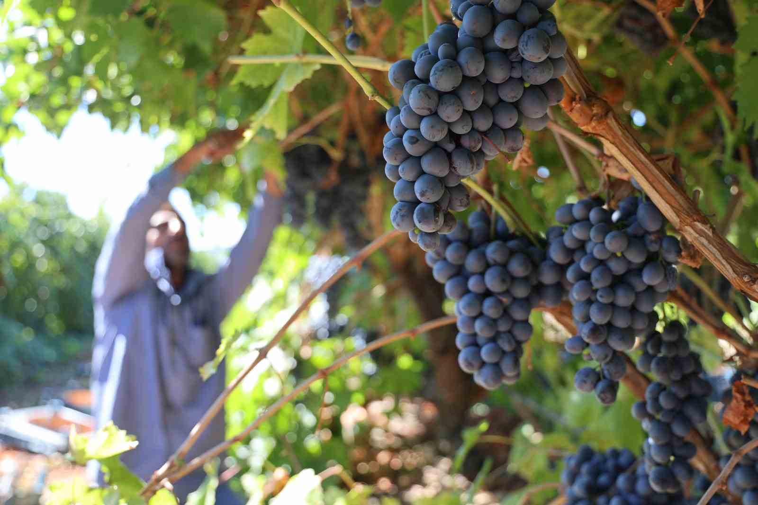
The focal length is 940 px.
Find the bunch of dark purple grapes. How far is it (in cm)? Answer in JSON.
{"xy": [612, 281], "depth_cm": 78.7}
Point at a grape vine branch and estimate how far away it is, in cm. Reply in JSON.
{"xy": [304, 388], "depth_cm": 86.4}
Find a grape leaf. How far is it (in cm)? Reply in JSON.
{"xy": [271, 45], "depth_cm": 89.8}
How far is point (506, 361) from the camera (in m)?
0.816
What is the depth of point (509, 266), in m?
0.805
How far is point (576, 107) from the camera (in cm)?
71.8
